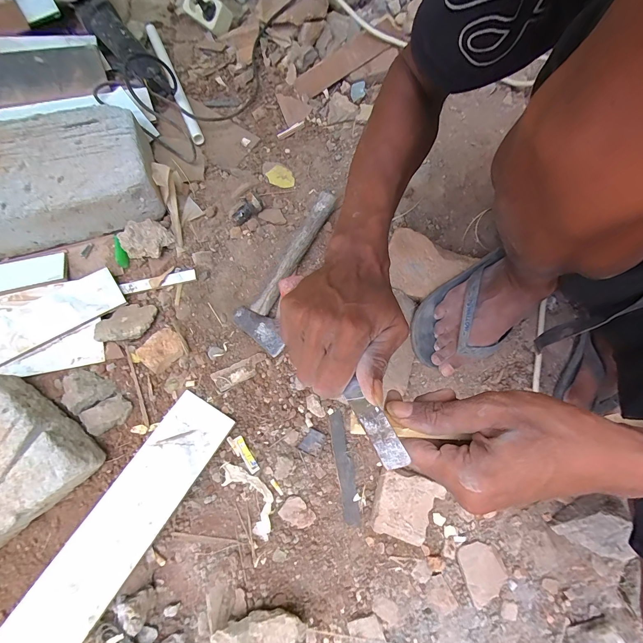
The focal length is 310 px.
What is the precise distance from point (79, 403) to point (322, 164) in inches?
23.37

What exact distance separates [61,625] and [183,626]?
14.8cm

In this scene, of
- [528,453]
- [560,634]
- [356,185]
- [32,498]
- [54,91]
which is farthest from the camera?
[54,91]

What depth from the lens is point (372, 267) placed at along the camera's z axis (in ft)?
0.866

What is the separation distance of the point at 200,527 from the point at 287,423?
196mm

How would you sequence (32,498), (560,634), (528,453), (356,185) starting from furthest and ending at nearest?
(560,634)
(32,498)
(356,185)
(528,453)

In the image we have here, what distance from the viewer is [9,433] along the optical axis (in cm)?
41.8

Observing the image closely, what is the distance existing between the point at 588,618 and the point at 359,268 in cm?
63.7

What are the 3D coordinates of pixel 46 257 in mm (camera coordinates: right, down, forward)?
(-468, -108, 537)

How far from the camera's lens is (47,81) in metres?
0.574

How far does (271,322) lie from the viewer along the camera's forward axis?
0.529 metres

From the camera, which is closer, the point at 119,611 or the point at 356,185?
the point at 356,185

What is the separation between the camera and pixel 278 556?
46.6 cm

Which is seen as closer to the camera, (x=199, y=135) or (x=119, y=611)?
(x=119, y=611)

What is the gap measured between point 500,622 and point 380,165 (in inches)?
25.30

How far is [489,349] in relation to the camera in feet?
1.555

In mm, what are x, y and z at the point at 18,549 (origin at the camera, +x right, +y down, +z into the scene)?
(-436, 328, 453)

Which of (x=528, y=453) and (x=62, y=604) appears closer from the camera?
(x=528, y=453)

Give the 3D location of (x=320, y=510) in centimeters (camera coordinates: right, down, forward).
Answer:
(-0.2, 28.8, 48.2)

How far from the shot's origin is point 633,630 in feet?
1.529

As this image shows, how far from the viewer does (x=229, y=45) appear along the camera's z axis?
66.4cm

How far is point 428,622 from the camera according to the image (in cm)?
45.3

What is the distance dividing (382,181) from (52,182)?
0.518 meters
